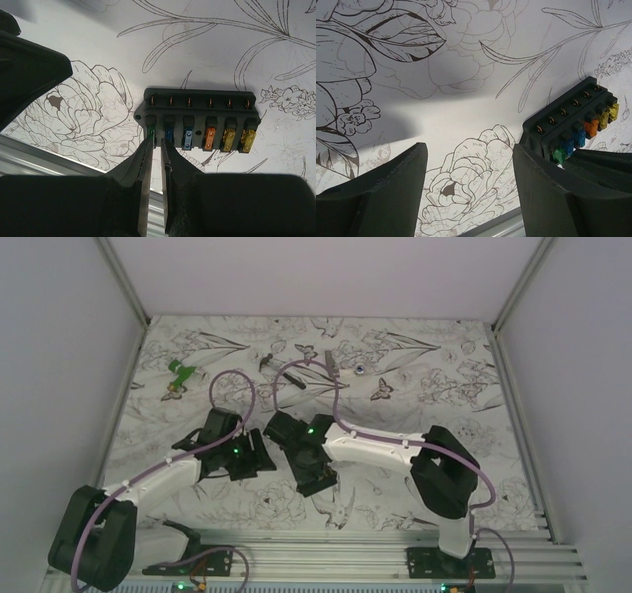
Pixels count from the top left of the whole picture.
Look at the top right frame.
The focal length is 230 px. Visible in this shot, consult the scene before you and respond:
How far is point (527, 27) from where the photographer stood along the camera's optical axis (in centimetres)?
16.9

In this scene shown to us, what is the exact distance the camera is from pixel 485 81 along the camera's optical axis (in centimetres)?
17.1

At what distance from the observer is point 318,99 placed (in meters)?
0.119

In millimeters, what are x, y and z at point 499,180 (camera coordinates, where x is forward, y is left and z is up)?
(239, -27, -64)

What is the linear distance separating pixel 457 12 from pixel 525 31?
57 millimetres

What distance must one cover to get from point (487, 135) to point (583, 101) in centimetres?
10.3

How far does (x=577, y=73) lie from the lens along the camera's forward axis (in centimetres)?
22.7

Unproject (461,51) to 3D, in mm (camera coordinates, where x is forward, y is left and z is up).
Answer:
(150, 8, 43)

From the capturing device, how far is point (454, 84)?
0.158m

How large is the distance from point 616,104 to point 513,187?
0.452 ft

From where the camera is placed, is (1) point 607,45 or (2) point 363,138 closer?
(2) point 363,138

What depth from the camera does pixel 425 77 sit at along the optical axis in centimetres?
14.5

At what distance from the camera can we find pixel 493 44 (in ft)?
0.526

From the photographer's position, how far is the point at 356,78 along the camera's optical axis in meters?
0.124

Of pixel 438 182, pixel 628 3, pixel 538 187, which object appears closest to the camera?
pixel 538 187

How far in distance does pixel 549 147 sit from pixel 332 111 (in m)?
0.166

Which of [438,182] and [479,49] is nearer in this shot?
[479,49]
